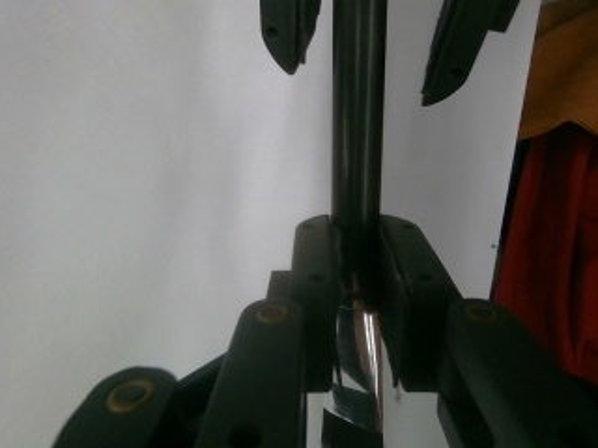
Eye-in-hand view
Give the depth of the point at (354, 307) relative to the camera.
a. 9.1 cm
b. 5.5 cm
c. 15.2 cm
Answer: a
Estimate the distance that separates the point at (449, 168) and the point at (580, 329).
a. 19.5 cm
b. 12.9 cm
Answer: b
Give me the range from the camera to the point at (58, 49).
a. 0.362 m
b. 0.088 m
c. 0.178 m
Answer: c
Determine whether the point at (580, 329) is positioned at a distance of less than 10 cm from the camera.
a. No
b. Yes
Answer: a
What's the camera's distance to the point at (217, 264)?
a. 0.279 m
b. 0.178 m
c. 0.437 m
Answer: b
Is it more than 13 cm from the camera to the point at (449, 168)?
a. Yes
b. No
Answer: a
